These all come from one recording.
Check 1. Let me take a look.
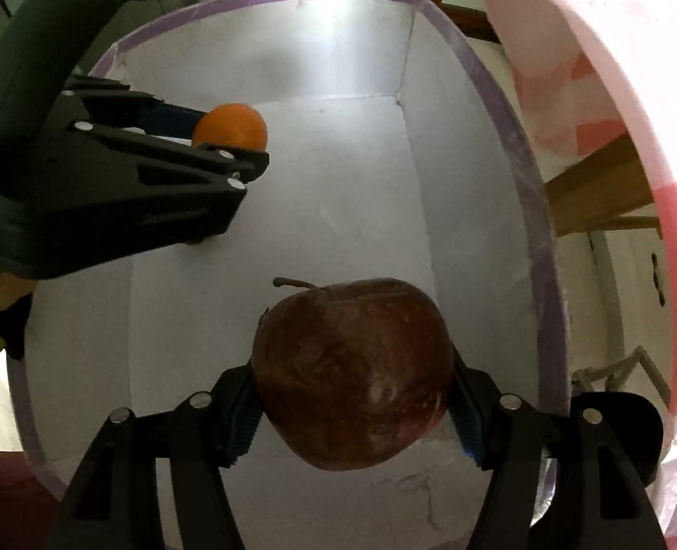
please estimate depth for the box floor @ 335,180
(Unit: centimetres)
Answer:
22.1
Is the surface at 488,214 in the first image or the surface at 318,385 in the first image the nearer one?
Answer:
surface at 318,385 in the first image
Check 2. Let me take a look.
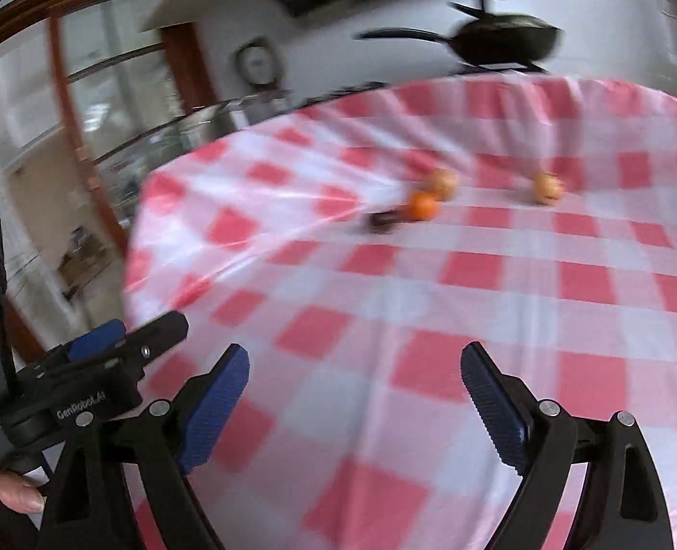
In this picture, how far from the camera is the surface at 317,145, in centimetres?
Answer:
46.5
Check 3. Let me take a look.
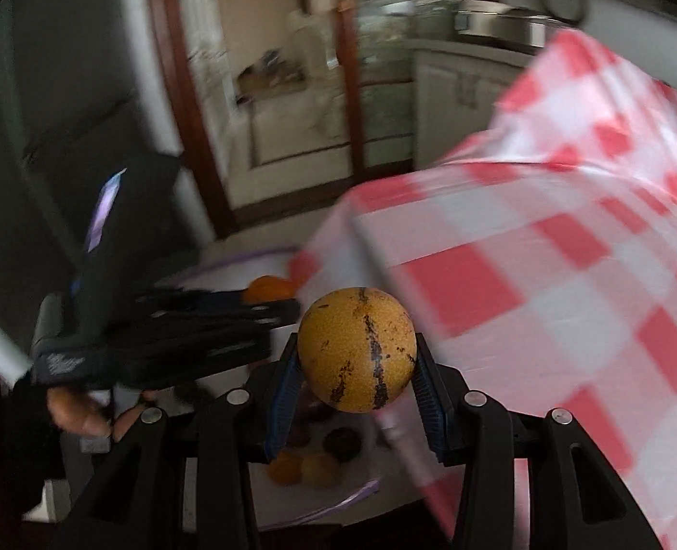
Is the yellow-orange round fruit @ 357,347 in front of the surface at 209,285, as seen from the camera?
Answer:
Yes.
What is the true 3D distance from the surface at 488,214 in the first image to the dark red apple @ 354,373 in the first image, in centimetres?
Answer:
10.9
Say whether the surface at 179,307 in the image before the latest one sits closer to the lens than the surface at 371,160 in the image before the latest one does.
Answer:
Yes.
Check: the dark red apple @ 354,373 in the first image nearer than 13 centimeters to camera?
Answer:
Yes.
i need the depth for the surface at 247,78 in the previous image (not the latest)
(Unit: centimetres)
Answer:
110.8
